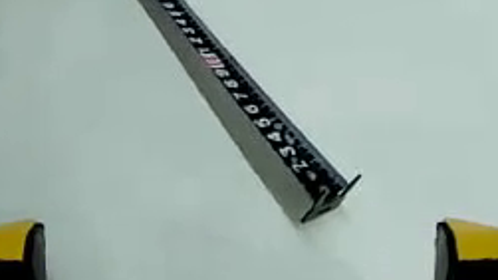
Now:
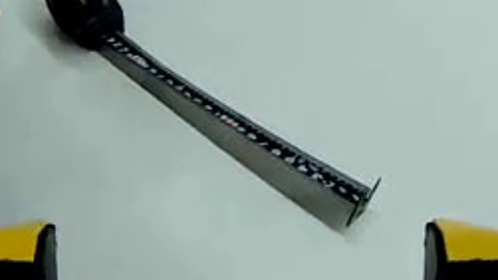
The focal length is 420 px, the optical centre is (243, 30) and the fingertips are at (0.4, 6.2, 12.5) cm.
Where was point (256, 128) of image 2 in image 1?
[244, 75]
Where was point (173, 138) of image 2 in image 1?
[155, 70]
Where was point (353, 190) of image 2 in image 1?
[326, 180]
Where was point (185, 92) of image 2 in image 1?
[181, 19]
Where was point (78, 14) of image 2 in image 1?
out of view
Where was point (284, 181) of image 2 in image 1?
[253, 149]
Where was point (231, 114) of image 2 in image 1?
[221, 52]
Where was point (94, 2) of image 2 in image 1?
out of view
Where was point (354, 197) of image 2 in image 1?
[323, 189]
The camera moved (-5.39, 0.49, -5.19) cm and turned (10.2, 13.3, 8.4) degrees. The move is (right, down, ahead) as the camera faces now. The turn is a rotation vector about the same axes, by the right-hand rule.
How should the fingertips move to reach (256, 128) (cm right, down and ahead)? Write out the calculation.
In image 1: (244, 75)
Lens distortion: small
Without the rotation = (244, 75) rotated by (-10.2, -13.3, -8.4) degrees = (156, 162)
Disparity in x = 156 − 256 = -100 px
Pixels from centre = 156 − 243 = -87 px
Depth = (focal length × move right − pixels from centre × move ahead) ÷ disparity = (420 × (-5.39) − (-87) × (-5.19)) ÷ (-100) = (-2263.8 − 451.53) ÷ (-100) = -2715.33 ÷ (-100) = 27.2 cm
Right of the camera = (x − centre x) × depth ÷ focal length = (256 − 243) × 27.2 ÷ 420 = 0.8 cm
Down from the camera = (y − centre y) × depth ÷ focal length = (128 − 30) × 27.2 ÷ 420 = 6.3 cm
Offset = (right, down, depth) − fingertips = (0.8, 6.3, 27.2) − (0.4, 6.2, 12.5) = (0.4, 0.1, 14.7) cm
Between the fingers? no
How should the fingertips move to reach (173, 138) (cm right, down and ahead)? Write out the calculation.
In image 1: (155, 70)
Lens distortion: small
Without the rotation = (155, 70) rotated by (-10.2, -13.3, -8.4) degrees = (54, 176)
Disparity in x = 54 − 173 = -119 px
Pixels from centre = 54 − 243 = -189 px
Depth = (focal length × move right − pixels from centre × move ahead) ÷ disparity = (420 × (-5.39) − (-189) × (-5.19)) ÷ (-119) = (-2263.8 − 980.91) ÷ (-119) = -3244.71 ÷ (-119) = 27.3 cm
Right of the camera ≈ -4.7 cm
Down from the camera ≈ 7.2 cm
Offset = (right, down, depth) − fingertips = (-4.7, 7.2, 27.3) − (0.4, 6.2, 12.5) = (-5.1, 1.0, 14.8) cm
Between the fingers? no
